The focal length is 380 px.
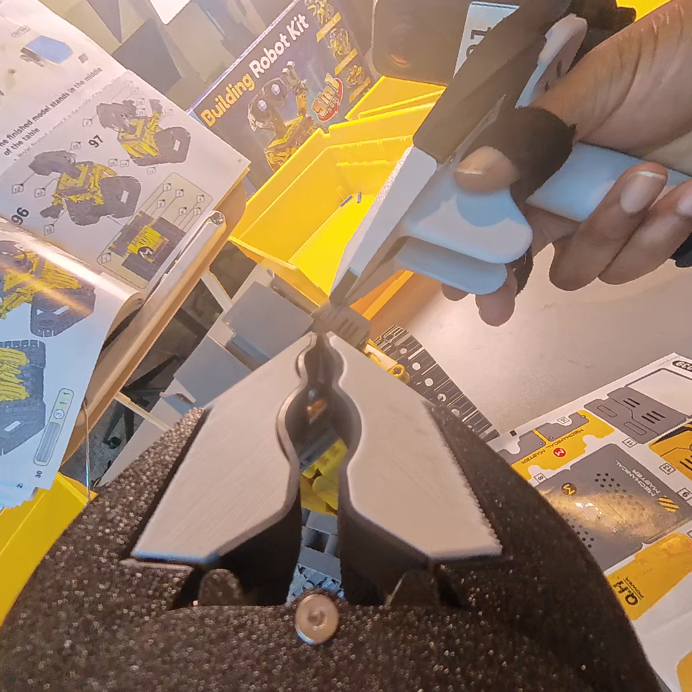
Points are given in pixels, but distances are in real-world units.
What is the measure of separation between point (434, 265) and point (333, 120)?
1.875 ft

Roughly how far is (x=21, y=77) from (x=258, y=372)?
1.255 feet

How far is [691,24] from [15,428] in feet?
1.181

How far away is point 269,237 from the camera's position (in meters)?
0.587

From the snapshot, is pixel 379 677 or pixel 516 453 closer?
pixel 379 677

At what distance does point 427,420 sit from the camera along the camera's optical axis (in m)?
0.094

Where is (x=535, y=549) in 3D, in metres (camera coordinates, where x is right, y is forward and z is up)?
(0.032, 0.064, -0.035)

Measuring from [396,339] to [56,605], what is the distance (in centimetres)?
21.0

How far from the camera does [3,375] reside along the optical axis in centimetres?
22.4

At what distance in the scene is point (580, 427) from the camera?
20.7cm

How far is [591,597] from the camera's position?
5.7 cm

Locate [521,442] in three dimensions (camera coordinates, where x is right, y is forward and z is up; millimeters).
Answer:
(97, 213, -55)

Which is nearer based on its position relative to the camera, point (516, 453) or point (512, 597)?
point (512, 597)

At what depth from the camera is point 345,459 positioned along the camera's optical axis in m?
0.086

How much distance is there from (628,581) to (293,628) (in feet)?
0.588

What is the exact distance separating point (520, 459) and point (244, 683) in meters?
0.197

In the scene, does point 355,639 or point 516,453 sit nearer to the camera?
point 355,639

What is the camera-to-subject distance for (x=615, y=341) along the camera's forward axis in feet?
0.829

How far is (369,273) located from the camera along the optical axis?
165mm

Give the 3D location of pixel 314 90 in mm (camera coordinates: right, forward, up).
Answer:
(-50, 614, 384)

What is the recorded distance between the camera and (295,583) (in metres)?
0.173
